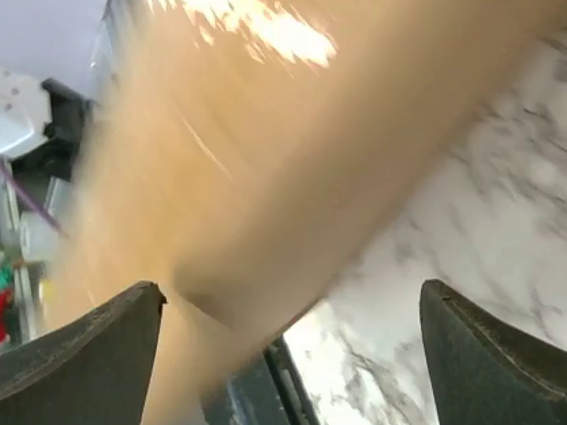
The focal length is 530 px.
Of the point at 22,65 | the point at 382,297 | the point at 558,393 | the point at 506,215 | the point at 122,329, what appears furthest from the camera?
the point at 22,65

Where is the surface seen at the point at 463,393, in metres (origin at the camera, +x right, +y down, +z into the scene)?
(0.036, 0.036, 0.103)

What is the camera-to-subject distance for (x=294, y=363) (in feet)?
1.320

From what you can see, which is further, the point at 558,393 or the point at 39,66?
the point at 39,66

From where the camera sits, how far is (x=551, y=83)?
24.2 cm

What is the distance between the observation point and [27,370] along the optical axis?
9.1 cm

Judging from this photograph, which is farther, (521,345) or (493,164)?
(493,164)

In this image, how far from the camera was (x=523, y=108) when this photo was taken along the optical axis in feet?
0.831

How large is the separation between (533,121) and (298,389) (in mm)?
255

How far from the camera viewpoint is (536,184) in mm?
247

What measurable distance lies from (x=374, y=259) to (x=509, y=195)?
0.332ft

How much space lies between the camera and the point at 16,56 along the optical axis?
2.577 ft

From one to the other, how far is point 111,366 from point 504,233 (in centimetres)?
21.0

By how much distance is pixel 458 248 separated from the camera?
0.929ft

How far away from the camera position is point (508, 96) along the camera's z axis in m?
0.260

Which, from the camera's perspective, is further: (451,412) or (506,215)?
(506,215)

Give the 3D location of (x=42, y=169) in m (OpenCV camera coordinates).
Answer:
(-0.234, -0.041, 0.528)

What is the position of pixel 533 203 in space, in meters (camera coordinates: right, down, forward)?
(0.120, -0.004, 0.248)

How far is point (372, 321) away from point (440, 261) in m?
0.067

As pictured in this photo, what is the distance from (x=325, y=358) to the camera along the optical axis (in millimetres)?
372

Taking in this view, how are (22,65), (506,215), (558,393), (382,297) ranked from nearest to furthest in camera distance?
(558,393), (506,215), (382,297), (22,65)

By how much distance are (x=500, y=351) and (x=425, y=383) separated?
22.7 cm

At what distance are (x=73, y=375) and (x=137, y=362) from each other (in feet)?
0.106
